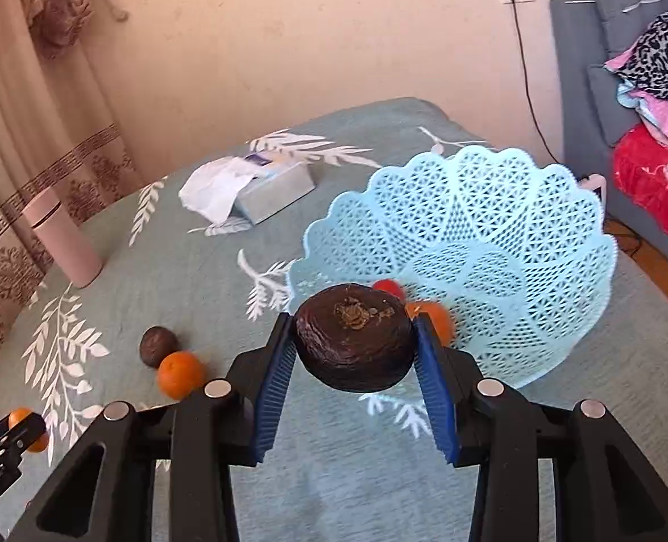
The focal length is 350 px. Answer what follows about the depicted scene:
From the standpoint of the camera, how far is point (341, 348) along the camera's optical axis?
0.103 m

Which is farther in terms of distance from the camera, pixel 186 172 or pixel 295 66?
pixel 295 66

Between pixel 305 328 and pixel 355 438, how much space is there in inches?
4.75

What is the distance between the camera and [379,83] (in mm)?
1054

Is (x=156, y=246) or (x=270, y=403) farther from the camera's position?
(x=156, y=246)

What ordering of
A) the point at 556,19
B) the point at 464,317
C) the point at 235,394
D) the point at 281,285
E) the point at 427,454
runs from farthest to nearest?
the point at 556,19 → the point at 281,285 → the point at 464,317 → the point at 427,454 → the point at 235,394

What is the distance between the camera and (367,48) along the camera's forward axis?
38.47 inches

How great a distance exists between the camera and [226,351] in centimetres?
28.0

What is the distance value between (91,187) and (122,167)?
1.019 feet

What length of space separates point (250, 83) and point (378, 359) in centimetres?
113.2

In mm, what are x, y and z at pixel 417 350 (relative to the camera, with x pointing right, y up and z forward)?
(27, -26, 109)

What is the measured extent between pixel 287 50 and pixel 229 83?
218mm

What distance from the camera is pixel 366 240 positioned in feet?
0.943

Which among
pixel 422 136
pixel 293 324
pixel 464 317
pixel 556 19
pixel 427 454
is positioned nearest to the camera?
pixel 293 324

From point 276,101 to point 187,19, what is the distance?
0.428 m

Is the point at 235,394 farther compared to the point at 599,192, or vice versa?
the point at 599,192

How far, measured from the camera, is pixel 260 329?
0.943ft

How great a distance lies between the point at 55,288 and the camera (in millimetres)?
471

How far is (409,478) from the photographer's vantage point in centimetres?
16.6

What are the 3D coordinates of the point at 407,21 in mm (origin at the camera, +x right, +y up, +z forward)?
(239, 827, 930)

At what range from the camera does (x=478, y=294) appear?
0.233 meters

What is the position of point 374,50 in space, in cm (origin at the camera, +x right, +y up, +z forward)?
(12.8, 72.5, 98.4)

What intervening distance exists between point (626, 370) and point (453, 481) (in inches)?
4.74
